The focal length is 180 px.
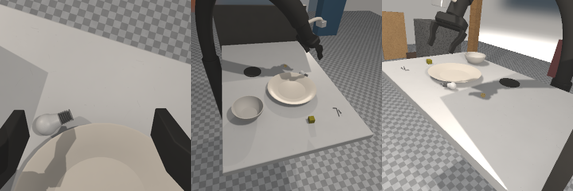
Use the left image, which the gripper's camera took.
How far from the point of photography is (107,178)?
10.26 inches

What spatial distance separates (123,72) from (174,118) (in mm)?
102

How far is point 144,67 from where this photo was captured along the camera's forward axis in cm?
27.7

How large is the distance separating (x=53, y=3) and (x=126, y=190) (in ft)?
4.082

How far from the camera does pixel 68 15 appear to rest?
3.959 feet

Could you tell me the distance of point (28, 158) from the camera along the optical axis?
253mm

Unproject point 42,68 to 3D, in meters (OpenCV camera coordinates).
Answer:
(-0.077, -0.039, 0.259)

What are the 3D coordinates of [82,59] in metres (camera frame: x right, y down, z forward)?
(-0.019, -0.053, 0.266)

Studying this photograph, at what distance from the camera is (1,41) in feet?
0.831

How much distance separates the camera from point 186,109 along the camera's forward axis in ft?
0.926

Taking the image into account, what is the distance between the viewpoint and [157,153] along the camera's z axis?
255 millimetres

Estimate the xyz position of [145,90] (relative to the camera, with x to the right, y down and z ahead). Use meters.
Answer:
(0.074, -0.007, 0.276)

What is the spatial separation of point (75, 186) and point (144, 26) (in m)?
1.236

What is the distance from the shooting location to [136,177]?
10.45 inches

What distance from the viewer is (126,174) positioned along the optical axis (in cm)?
26.4
